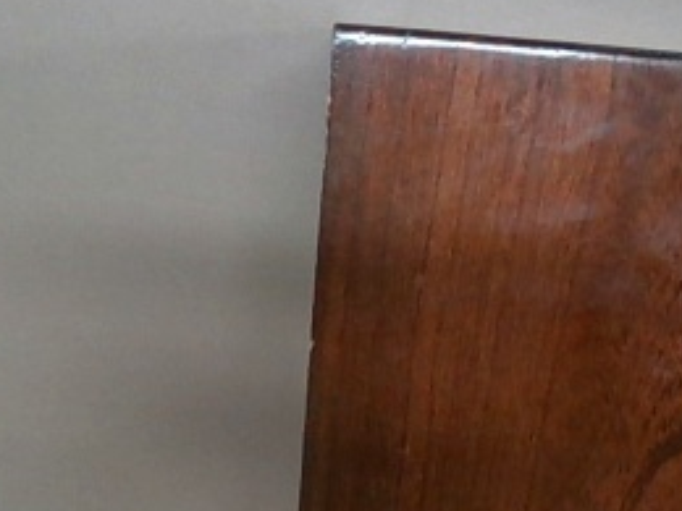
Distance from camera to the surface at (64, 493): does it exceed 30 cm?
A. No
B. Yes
B
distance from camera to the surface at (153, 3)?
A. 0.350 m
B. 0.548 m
B
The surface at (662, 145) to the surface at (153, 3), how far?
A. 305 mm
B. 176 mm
A
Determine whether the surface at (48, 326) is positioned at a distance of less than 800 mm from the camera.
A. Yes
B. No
A
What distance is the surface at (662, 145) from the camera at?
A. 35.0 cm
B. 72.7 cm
A
